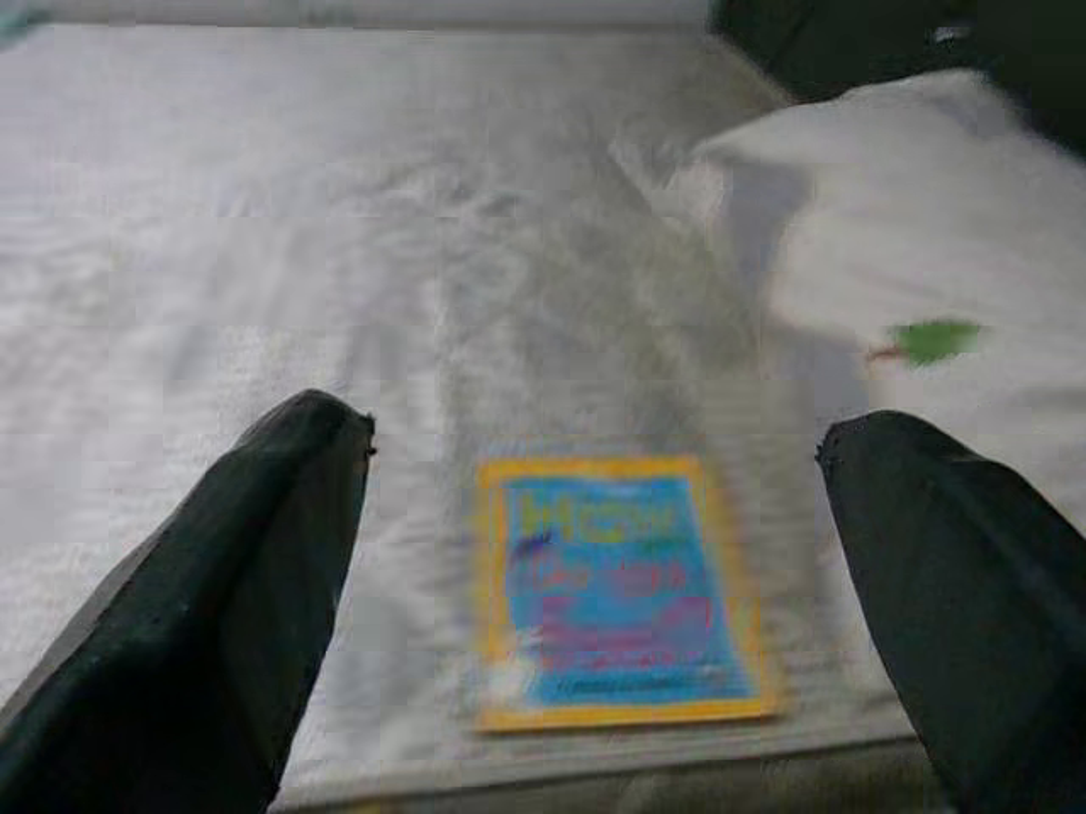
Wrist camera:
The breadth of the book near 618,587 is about 6.5in.
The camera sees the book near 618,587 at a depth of 16.9in.
